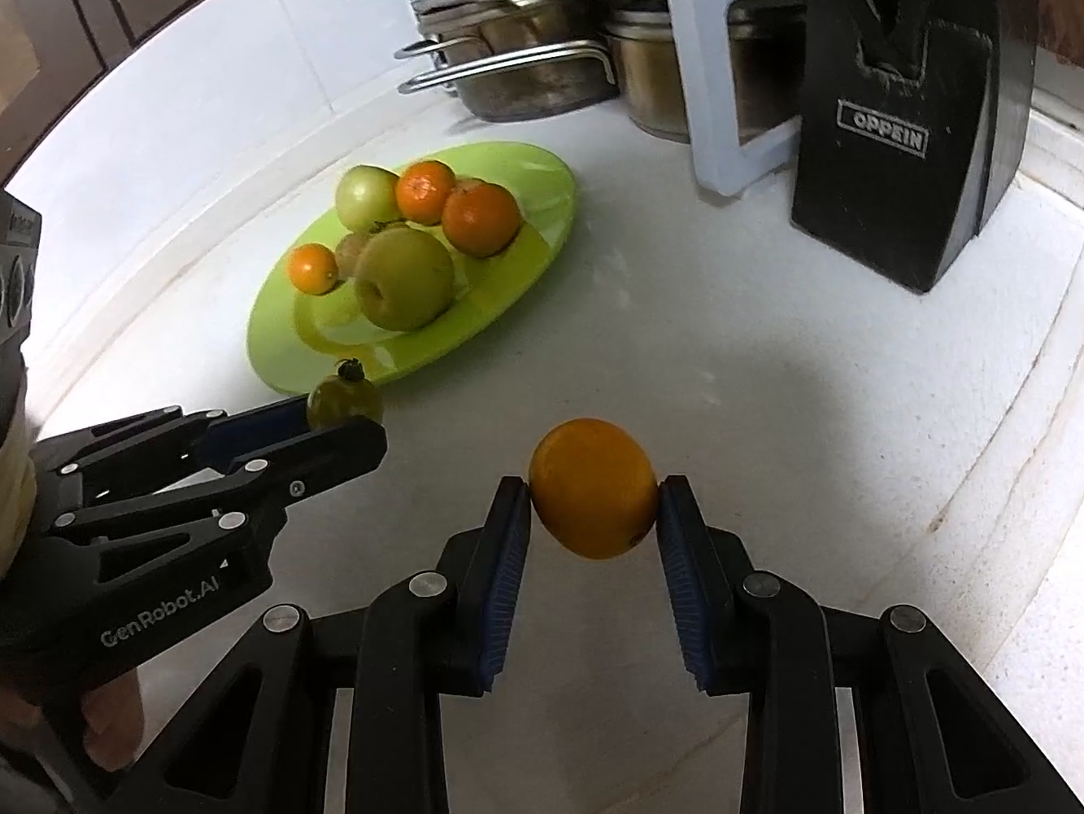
What depth would a depth sensor at the camera report for the orange seen at (592, 479)?
Answer:
11.1 cm.
Does the width of the orange seen at (592, 479) exceed 8.2 cm? Yes or no?
Answer:
No.
the depth at the green plate?
Answer:
25.6 cm.
Camera-to-black knife block seen at (903, 168) range?
Answer:
16.4 cm.
